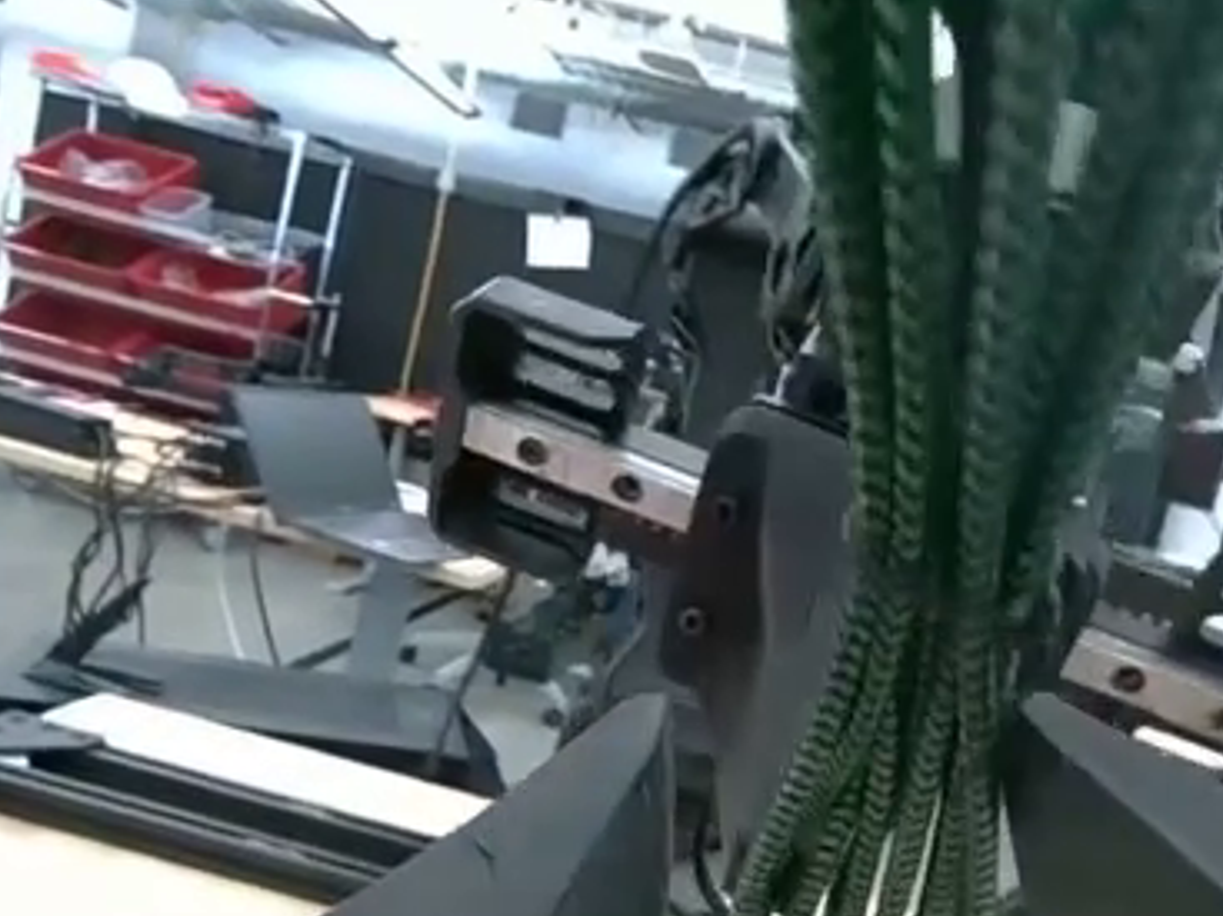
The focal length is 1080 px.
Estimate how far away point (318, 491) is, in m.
1.950
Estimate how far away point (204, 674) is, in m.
1.331
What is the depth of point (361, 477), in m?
2.089
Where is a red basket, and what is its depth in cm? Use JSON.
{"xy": [164, 168], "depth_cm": 443.7}
